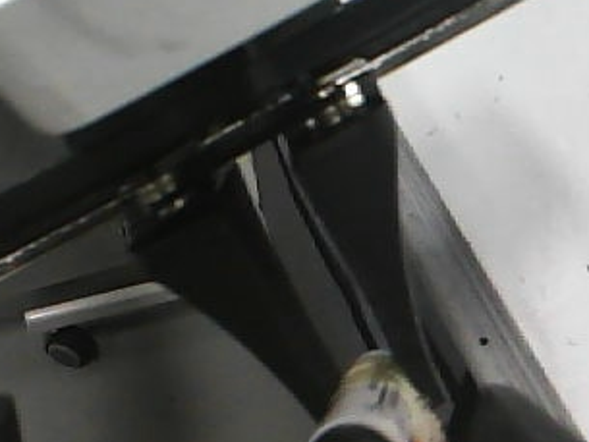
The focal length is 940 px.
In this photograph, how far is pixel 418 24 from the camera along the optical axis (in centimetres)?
18.6

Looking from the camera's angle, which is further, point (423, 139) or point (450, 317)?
point (423, 139)

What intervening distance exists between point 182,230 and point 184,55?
7.1 cm

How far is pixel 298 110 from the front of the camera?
18.8cm

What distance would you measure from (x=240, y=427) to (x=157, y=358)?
0.191 metres

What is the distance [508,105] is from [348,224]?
14.6cm

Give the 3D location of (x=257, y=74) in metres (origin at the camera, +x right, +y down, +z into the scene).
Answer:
(-0.007, -0.028, 0.182)

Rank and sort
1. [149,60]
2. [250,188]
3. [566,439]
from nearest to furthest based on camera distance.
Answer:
1. [566,439]
2. [149,60]
3. [250,188]

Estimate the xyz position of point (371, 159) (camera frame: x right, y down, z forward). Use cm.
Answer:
(1.6, -1.3, 19.2)

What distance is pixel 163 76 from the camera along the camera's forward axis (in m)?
0.124

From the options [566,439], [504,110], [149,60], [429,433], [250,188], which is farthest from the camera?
[504,110]

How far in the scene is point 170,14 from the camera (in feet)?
0.389

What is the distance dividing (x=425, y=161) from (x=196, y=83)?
6.91 inches

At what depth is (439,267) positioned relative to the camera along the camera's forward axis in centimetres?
31.9

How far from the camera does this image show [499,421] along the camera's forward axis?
10.4 centimetres

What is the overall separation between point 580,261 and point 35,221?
167mm

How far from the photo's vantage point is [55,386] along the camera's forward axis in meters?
1.447

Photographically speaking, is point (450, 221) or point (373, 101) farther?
point (450, 221)

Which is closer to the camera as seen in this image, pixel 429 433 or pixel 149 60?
pixel 149 60

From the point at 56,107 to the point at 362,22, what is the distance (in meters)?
0.079

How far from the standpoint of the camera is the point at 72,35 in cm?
11.7

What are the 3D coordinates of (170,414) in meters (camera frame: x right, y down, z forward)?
(-0.171, 0.266, 1.304)

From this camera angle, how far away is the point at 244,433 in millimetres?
1236
